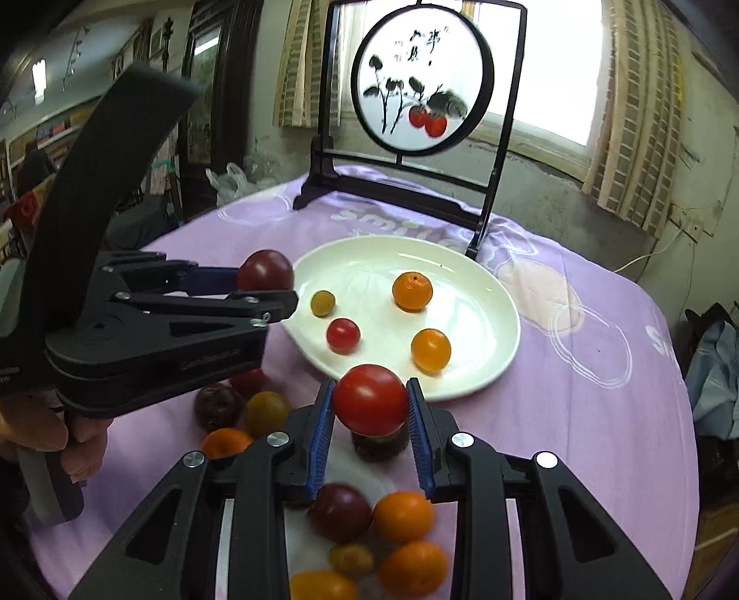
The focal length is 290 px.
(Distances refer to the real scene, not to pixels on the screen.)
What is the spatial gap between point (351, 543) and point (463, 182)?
485mm

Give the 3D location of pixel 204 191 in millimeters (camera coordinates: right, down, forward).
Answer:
(-1002, -738, 1384)

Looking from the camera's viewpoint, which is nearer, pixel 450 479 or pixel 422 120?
pixel 450 479

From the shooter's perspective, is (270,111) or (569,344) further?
(270,111)

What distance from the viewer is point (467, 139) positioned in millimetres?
872

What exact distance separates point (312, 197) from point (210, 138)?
122.0 centimetres

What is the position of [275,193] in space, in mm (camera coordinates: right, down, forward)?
(-205, -262, 552)

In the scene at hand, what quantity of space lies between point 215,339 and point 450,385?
20.2cm

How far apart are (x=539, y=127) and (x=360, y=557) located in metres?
1.191

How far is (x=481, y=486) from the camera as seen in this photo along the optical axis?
0.180 feet

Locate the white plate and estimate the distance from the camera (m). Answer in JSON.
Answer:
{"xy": [499, 304], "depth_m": 0.310}

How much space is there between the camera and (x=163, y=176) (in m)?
1.293

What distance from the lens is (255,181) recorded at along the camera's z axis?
133.1 cm

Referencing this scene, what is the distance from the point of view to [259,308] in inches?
4.90

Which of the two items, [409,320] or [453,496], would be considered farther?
[409,320]

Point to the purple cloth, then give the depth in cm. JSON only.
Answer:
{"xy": [578, 415], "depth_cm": 22.3}

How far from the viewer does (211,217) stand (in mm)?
451

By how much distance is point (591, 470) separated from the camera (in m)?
0.176

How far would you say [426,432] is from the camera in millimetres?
81
